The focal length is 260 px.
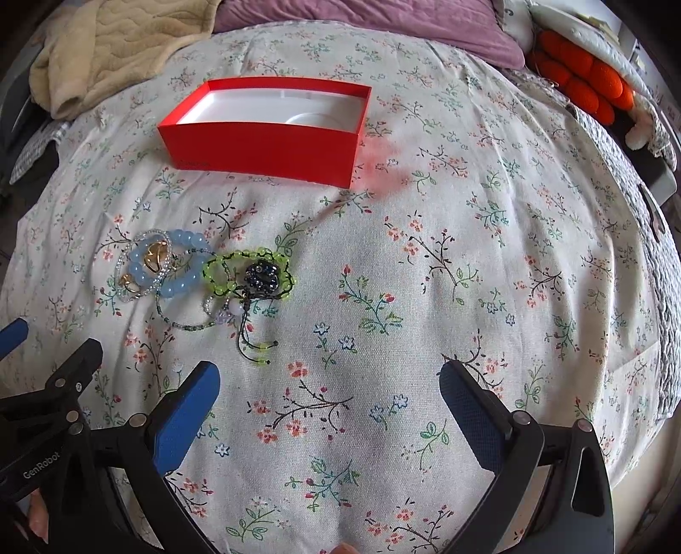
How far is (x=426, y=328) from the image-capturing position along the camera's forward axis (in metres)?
0.164

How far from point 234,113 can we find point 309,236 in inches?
6.04

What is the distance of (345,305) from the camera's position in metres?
0.172

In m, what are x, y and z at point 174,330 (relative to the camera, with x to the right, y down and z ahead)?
(-0.109, 0.029, 0.154)

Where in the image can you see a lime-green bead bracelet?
(221, 266)

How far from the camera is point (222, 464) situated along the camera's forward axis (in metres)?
0.123

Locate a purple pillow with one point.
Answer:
(383, 21)

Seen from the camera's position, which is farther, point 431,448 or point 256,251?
point 256,251

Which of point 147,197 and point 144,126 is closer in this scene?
point 147,197

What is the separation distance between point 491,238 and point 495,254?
15 mm

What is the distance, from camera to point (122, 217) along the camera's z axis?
0.186 metres

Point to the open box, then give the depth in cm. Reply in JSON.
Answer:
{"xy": [259, 147], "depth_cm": 18.2}

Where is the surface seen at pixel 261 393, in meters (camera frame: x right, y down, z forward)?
(-0.043, 0.063, 0.145)

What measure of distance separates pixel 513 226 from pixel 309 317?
0.205 meters

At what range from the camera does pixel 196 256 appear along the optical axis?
18.0 centimetres

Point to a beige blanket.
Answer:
(106,46)

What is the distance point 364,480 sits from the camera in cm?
12.5

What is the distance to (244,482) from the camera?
12.0 centimetres

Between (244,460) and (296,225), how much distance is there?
0.167 meters

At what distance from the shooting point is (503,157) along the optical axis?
9.42 inches

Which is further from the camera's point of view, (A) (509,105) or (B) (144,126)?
(A) (509,105)

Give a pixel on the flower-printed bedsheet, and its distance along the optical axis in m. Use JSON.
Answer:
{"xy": [425, 298], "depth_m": 0.174}
